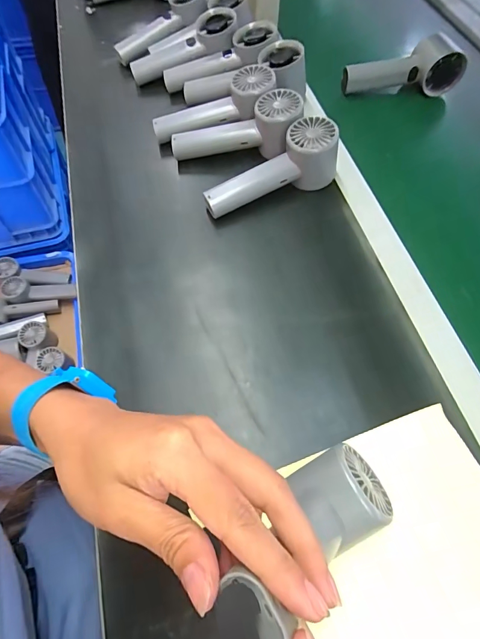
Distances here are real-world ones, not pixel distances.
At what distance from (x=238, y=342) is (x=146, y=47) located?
476 millimetres

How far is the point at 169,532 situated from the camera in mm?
157

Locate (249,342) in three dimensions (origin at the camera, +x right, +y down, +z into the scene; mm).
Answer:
(9, 21, 352)

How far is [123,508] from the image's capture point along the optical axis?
0.161 meters

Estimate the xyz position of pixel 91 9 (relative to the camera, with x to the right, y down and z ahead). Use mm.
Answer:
(-262, -547, 658)

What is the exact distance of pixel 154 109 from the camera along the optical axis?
0.535 meters

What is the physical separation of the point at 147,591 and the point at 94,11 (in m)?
0.855

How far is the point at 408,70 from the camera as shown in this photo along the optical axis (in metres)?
0.508

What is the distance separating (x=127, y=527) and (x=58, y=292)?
0.777 meters

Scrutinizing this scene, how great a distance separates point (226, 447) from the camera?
17.7 centimetres

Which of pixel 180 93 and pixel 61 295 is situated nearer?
pixel 180 93

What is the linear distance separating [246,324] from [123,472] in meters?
0.216

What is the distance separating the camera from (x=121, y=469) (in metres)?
0.162

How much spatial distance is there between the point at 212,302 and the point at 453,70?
1.547ft

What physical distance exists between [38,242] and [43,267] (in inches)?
2.65

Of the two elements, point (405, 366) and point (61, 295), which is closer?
point (405, 366)

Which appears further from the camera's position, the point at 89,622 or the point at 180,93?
the point at 180,93

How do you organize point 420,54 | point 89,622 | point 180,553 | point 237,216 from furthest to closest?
point 420,54
point 237,216
point 89,622
point 180,553

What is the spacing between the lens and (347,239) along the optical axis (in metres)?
0.402

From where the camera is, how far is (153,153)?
482 mm

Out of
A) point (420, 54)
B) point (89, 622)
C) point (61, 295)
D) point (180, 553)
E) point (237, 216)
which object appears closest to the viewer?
point (180, 553)

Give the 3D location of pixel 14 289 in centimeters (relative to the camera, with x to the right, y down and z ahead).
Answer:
(-47.9, -6.4, 80.2)

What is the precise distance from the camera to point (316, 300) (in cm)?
36.8
